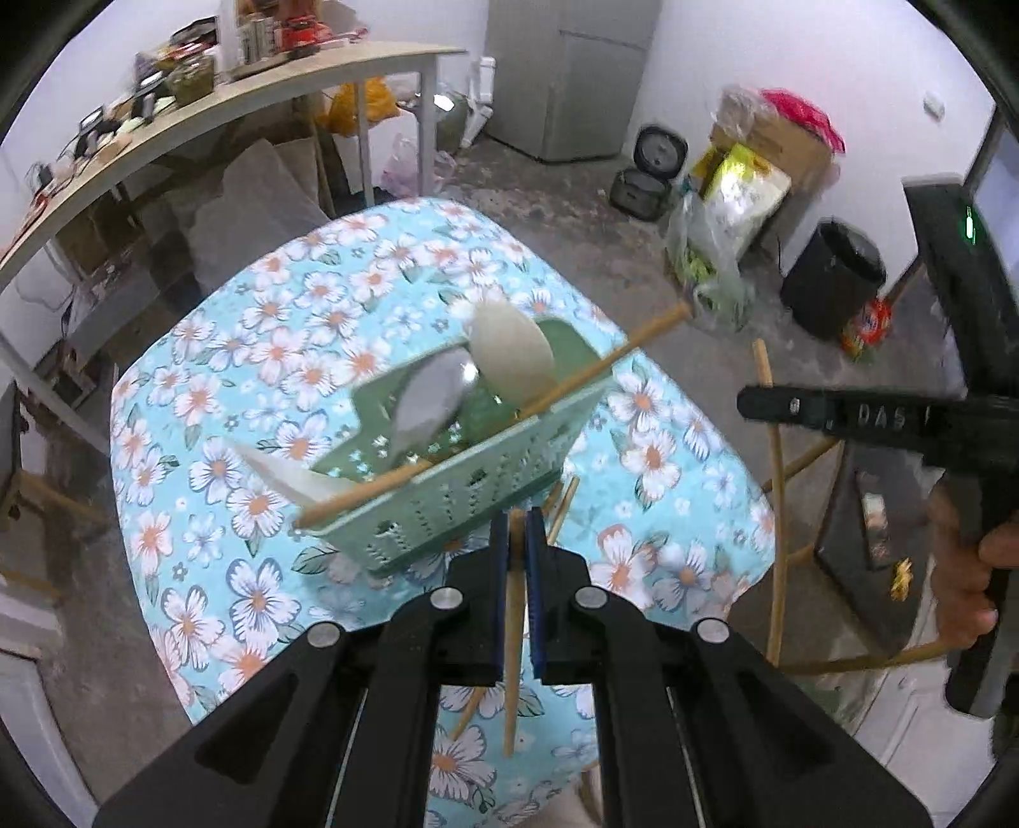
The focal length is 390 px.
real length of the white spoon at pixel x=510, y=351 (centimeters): 5.7
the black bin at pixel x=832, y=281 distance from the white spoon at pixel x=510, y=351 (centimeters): 162.9
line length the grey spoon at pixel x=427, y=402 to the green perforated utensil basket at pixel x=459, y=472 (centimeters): 4.0
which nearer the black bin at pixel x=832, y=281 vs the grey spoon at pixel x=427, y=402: grey spoon
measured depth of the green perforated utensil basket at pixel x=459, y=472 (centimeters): 19.4
